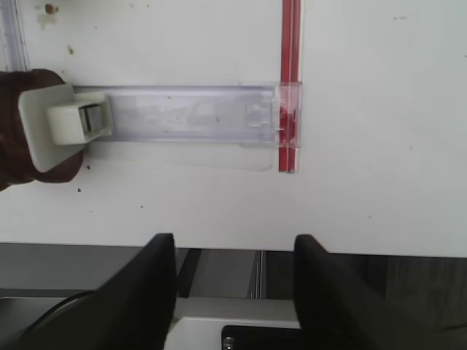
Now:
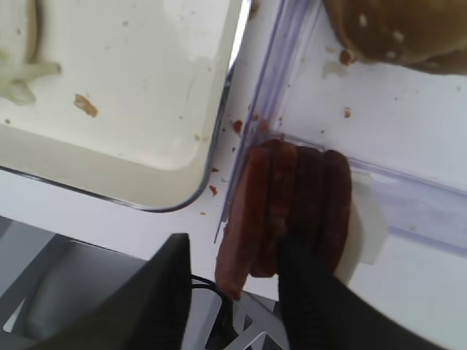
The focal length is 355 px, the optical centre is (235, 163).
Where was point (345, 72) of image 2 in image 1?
[55, 19]
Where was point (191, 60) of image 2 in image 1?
out of view
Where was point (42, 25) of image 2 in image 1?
out of view
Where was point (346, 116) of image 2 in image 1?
[71, 52]
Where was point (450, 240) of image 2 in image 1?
[199, 133]
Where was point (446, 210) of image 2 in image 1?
[180, 107]
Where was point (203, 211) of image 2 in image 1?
hidden
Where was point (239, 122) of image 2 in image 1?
hidden
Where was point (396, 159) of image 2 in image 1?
[123, 76]
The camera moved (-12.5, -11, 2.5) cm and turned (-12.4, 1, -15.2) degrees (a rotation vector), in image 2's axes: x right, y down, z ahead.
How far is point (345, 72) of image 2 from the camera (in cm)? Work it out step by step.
Same point in image 1: (55, 19)
Lens distortion: small
Corrected for the turn = (55, 19) rotated by (12.4, -1, 15.2) degrees = (83, -134)
Parallax in x = 83 - 345 = -262 px
Pixels from centre = 83 - 235 = -152 px
Depth = (focal length · move right - pixels from centre · move ahead) / parallax = (355 · (-12.5) - (-152) · 2.5) / (-262) = (-4437.5 - (-380)) / (-262) = -4057.5 / (-262) = 15.5 cm
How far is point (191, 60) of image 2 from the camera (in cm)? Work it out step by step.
Same point in image 1: out of view, so can't triangulate
Estimated depth ≈ 16.3 cm
